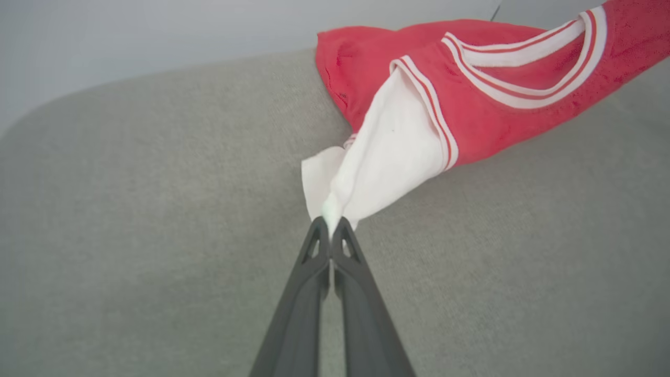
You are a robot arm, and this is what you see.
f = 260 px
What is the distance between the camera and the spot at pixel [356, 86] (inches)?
approximately 11.0 inches

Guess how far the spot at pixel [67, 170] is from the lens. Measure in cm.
approximately 23.0 centimeters

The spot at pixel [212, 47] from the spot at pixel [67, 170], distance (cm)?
approximately 35.3 centimeters

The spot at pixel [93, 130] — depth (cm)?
approximately 25.1 centimeters

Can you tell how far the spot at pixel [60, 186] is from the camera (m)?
approximately 0.223 meters

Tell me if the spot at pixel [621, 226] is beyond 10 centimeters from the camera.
yep

